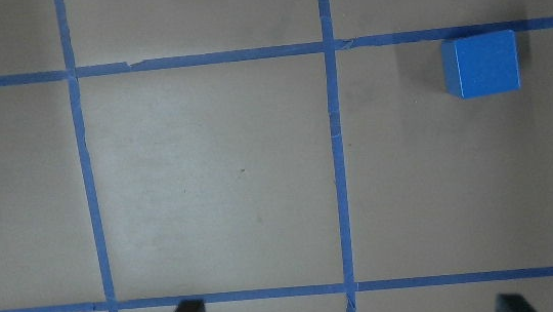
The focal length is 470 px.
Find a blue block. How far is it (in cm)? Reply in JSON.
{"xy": [479, 64], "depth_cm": 38.7}
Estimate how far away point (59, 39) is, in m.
0.445
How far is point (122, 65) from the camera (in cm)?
44.7
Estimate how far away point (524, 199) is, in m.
0.456
